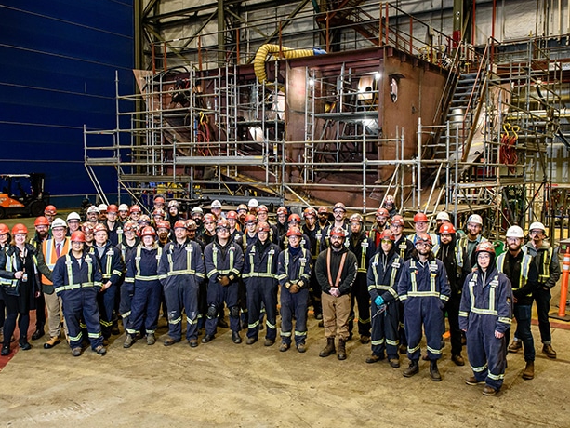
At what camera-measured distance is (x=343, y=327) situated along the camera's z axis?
24.6ft

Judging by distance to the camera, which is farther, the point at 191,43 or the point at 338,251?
the point at 191,43

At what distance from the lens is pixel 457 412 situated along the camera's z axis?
5.81 meters

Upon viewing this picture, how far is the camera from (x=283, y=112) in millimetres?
16006

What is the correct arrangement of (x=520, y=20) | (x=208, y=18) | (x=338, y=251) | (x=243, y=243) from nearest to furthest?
(x=338, y=251)
(x=243, y=243)
(x=520, y=20)
(x=208, y=18)

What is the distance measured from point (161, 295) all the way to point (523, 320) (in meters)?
5.10

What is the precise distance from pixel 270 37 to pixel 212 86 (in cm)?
897

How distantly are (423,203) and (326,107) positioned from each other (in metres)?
4.64

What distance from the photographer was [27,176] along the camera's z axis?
25.3m

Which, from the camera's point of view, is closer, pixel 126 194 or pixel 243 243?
pixel 243 243

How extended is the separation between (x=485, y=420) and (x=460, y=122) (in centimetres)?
972

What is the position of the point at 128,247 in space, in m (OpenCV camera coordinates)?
(-2.48, 0.54, 8.58)

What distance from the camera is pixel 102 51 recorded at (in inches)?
1169

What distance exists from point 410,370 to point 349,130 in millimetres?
9835

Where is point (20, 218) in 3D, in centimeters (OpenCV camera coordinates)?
(-1228, 19, 2503)

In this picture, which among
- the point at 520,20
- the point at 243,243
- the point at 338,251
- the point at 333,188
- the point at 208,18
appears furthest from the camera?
the point at 208,18

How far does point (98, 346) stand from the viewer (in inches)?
303

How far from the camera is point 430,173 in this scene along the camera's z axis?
14.4m

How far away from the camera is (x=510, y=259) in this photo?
702 cm

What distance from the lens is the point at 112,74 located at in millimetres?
30367

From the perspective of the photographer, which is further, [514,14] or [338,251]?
[514,14]

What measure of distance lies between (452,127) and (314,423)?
11467 millimetres

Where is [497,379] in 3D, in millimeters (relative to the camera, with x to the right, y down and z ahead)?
(2405, 1863, 6171)
